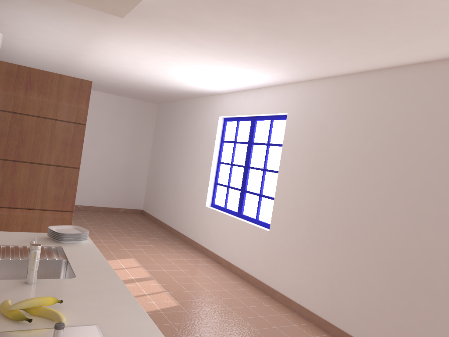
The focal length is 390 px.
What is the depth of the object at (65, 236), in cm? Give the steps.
Endpoints: (47, 234), (88, 237)
Physical size ≈ 26.7 cm
Size in pixels = √((88 - 47)² + (237 - 234)²) = 41 px
Distance from the camera = focal length · physical size / size in pixels = 390 · 26.7 / 41 = 254.0 cm
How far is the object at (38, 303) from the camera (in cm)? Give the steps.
Endpoints: (8, 308), (62, 300)
Physical size ≈ 20.4 cm
Size in pixels = √((62 - 8)² + (308 - 300)²) = 55 px
Distance from the camera = focal length · physical size / size in pixels = 390 · 20.4 / 55 = 144.7 cm
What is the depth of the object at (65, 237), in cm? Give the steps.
Endpoints: (47, 234), (88, 238)
Physical size ≈ 26.9 cm
Size in pixels = √((88 - 47)² + (238 - 234)²) = 41 px
Distance from the camera = focal length · physical size / size in pixels = 390 · 26.9 / 41 = 255.9 cm
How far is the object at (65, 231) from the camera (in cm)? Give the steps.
Endpoints: (48, 231), (88, 232)
Physical size ≈ 26.9 cm
Size in pixels = √((88 - 48)² + (232 - 231)²) = 40 px
Distance from the camera = focal length · physical size / size in pixels = 390 · 26.9 / 40 = 262.3 cm
